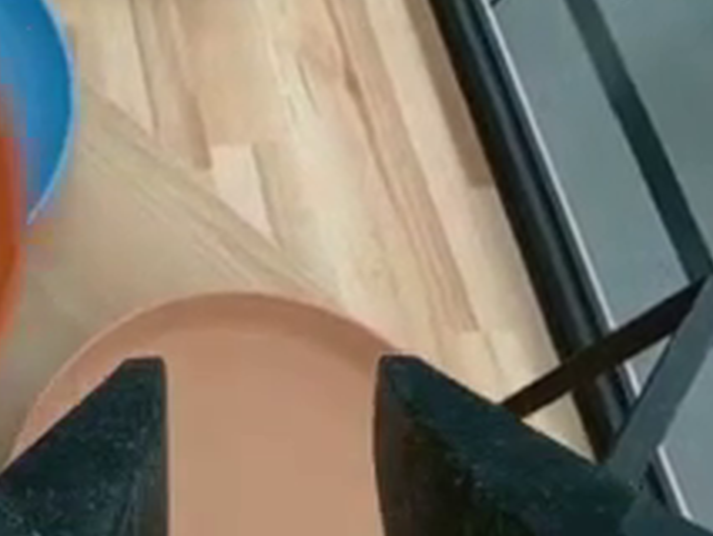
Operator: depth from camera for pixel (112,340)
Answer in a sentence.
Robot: The depth is 381 mm.
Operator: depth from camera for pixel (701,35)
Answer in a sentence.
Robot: The depth is 2154 mm.
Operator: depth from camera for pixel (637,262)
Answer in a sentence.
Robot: The depth is 1799 mm.
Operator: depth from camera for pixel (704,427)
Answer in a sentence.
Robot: The depth is 1693 mm.
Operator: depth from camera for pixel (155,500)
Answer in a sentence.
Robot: The depth is 88 mm.
